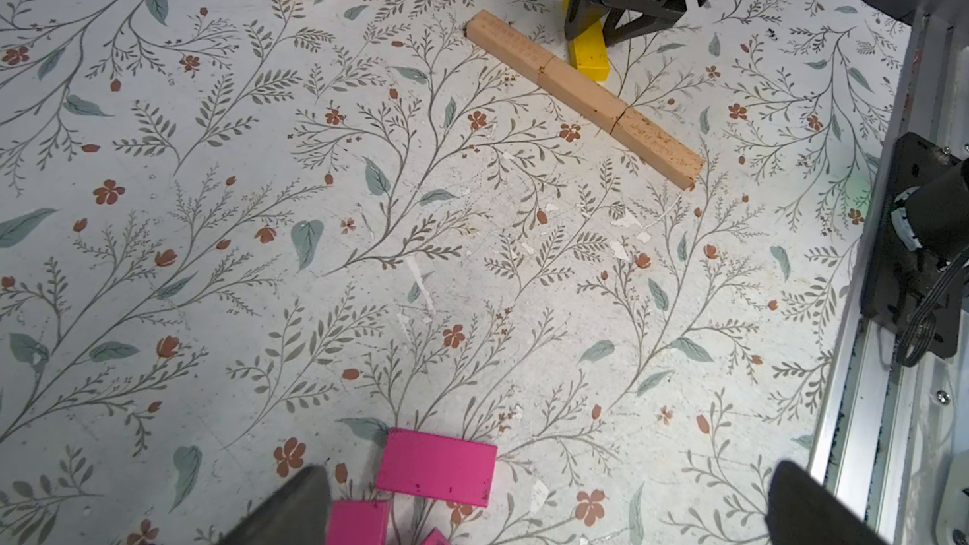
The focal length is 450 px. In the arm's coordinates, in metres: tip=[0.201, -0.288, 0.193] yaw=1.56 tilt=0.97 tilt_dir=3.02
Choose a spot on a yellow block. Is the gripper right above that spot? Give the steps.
Yellow block: at (587, 47)
Going straight down, the gripper lands at: (497, 486)
Offset right in the picture ≈ 0.061 m
Offset up in the picture ≈ 0.314 m
Picture right, in the arm's axes = (cos(yaw), sin(yaw)) = (cos(1.56), sin(1.56)) = (0.011, 1.000)
Picture up, in the arm's axes = (-sin(yaw), cos(yaw)) = (-1.000, 0.011)
Move = offset right · picture right + offset up · picture up = 0.061 · (0.011, 1.000) + 0.314 · (-1.000, 0.011) = (-0.313, 0.064) m
Goal = tip + move = (0.201, -0.288) + (-0.313, 0.064) = (-0.112, -0.224) m
Length of the move = √((-0.313)² + 0.064²) = 0.319 m
Lined up (within 0.02 m)? 0.319 ≥ 0.02, so no
